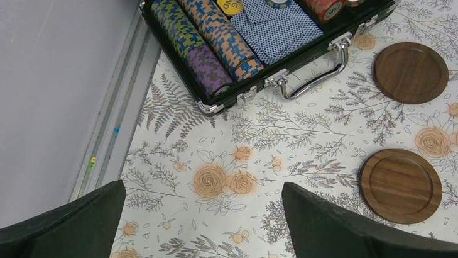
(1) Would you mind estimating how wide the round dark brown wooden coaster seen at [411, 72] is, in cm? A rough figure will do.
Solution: Roughly 9 cm
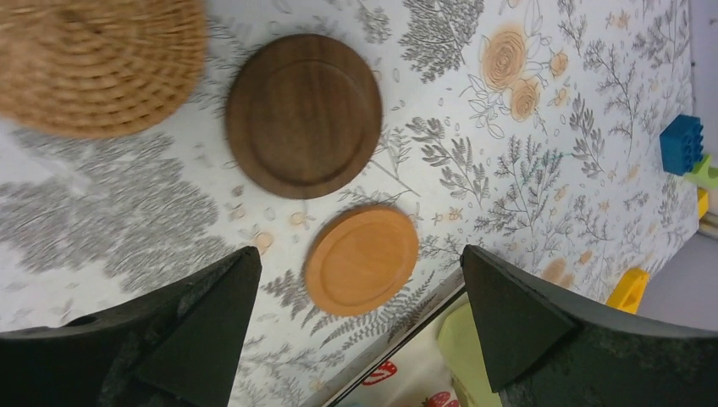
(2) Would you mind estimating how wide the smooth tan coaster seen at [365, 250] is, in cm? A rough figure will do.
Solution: Roughly 9 cm
